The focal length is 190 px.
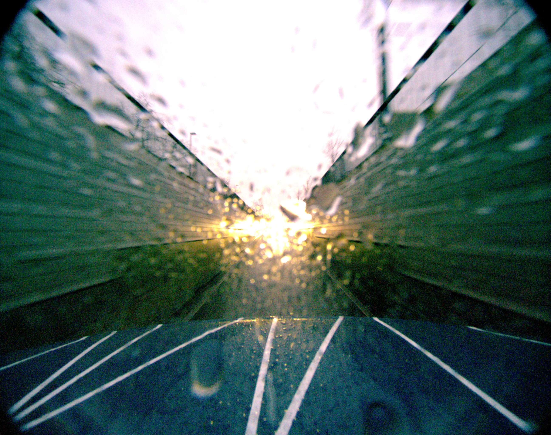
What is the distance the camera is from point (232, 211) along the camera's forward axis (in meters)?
11.9

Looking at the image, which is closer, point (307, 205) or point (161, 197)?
point (161, 197)

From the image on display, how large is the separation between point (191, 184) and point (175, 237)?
2.04 meters

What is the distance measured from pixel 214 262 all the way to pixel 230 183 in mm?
54964

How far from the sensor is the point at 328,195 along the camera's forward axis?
818cm

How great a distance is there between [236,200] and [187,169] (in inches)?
331

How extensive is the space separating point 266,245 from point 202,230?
5.29 metres

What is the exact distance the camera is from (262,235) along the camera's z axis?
63.8ft

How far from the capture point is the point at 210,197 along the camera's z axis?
8149 mm

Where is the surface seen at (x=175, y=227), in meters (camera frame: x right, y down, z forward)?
(-2.72, 0.22, 5.20)

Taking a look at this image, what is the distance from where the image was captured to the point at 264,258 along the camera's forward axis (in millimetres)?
8142

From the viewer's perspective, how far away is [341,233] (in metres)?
6.24

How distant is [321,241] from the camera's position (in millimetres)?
9318

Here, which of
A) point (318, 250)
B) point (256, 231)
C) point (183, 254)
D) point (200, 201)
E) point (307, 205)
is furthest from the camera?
point (256, 231)

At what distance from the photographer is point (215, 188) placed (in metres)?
9.32

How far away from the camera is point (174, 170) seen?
216 inches

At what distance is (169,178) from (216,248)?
4372 millimetres

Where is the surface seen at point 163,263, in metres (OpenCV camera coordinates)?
(-2.74, 1.05, 4.69)

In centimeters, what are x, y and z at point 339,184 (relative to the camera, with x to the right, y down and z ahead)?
(232, -131, 716)

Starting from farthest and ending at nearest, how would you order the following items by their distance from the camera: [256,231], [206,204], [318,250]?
[256,231] → [318,250] → [206,204]

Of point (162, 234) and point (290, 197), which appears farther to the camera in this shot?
point (290, 197)

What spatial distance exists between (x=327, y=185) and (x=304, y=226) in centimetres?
609

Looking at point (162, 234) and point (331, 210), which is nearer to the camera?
point (162, 234)
